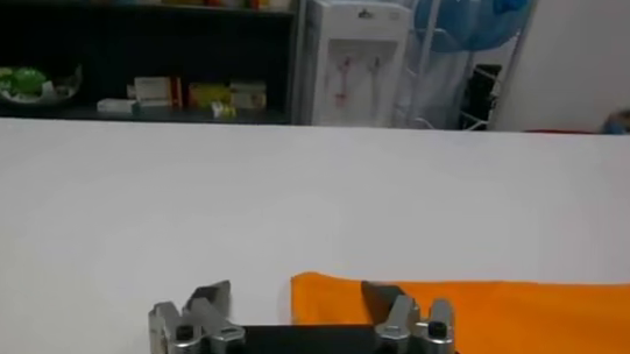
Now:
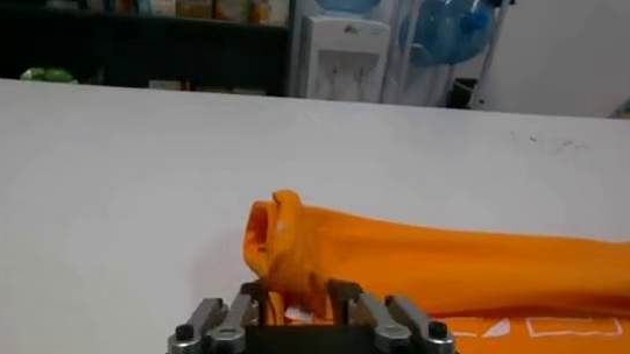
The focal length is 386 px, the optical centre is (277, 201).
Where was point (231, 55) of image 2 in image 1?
[226, 45]
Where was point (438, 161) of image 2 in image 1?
[586, 251]
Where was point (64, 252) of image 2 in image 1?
out of view
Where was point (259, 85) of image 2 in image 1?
[258, 78]
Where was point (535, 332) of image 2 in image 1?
out of view
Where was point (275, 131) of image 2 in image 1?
[324, 199]
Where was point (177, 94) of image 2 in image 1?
[172, 130]
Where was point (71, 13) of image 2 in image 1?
[39, 3]
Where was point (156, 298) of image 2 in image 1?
out of view
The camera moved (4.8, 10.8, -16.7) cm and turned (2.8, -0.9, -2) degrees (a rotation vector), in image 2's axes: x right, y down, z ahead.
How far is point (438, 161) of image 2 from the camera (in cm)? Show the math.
Match in image 1: (586, 251)
Lens distortion: small
With the camera's turn undone = (586, 251) rotated by (-2.8, 0.9, 2) degrees = (596, 282)
Shift in x = 596 - 438 = 158 px
Pixels from centre = 596 - 277 = 319 px
Depth = (focal length × move right - pixels from centre × move ahead) / shift = (386 × 4.8 - 319 × (-16.7)) / 158 = (1852.8 - (-5327.3)) / 158 = 7180.1 / 158 = 45.4 cm
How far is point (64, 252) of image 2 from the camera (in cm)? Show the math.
Match in image 1: out of view, so can't triangulate
Depth ≈ 25.1 cm
